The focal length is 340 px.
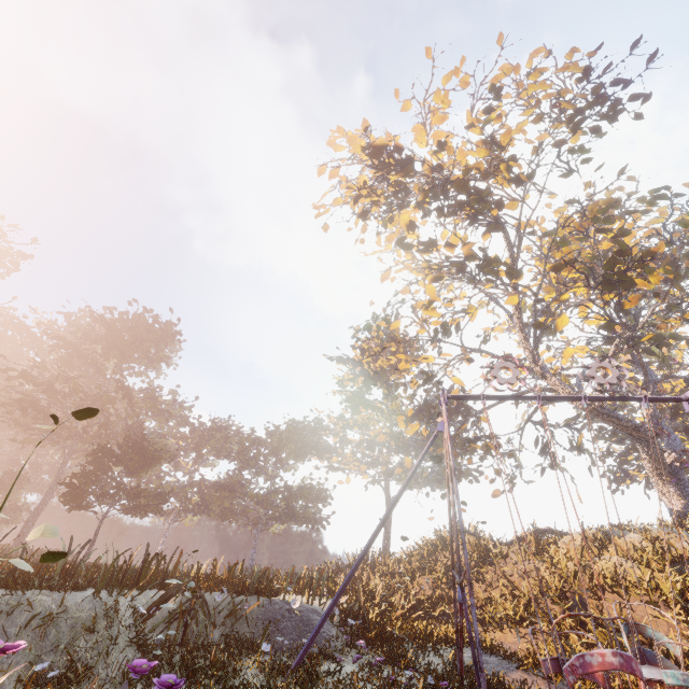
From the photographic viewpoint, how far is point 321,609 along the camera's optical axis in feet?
36.7

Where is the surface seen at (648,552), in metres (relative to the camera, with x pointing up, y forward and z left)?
(-8.31, 13.75, -12.14)

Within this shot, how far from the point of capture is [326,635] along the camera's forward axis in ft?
32.3

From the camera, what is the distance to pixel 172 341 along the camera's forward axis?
142 feet

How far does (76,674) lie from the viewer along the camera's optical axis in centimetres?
542

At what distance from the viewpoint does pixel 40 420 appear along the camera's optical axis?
3238 centimetres

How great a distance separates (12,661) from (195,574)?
8523 millimetres

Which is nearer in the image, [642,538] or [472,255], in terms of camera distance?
[642,538]

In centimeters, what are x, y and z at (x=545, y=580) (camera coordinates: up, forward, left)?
(-1014, 1478, -861)

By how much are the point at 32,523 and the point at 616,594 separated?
149ft

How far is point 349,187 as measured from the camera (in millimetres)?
20672

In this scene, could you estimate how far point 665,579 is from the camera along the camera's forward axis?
39.7ft

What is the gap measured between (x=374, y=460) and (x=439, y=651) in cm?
2968

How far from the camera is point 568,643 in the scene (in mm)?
11656

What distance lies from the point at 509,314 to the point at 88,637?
25274 mm

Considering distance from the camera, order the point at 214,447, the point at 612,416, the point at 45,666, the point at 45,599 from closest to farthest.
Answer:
1. the point at 45,666
2. the point at 45,599
3. the point at 612,416
4. the point at 214,447

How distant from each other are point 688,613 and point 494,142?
69.4ft

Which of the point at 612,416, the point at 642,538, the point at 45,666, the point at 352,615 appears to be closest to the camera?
the point at 45,666

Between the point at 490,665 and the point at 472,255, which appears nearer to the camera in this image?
the point at 490,665

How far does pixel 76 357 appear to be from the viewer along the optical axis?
134 feet

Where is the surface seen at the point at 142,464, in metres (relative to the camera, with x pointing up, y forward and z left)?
(-8.63, 24.78, 14.52)

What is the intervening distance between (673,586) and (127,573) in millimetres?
16489
